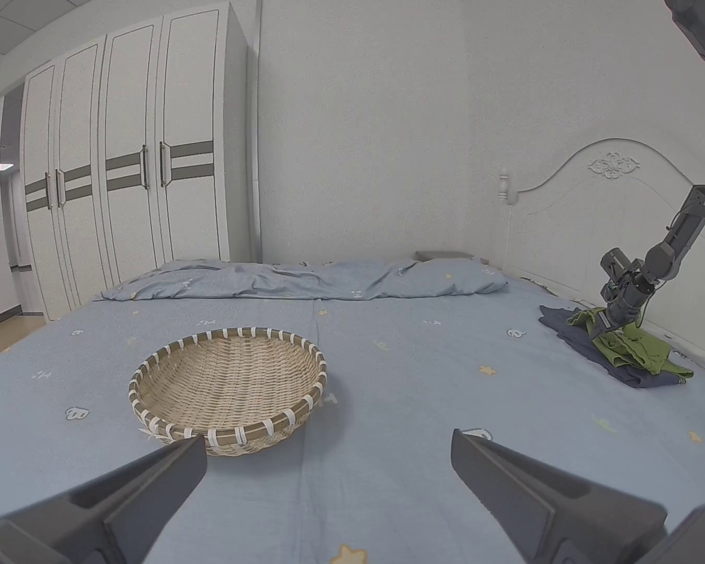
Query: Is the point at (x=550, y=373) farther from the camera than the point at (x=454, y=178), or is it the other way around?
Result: point at (x=454, y=178)
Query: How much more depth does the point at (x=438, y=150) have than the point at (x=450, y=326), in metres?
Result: 1.17
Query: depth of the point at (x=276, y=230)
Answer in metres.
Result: 1.86
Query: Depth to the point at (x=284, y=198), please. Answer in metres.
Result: 1.82
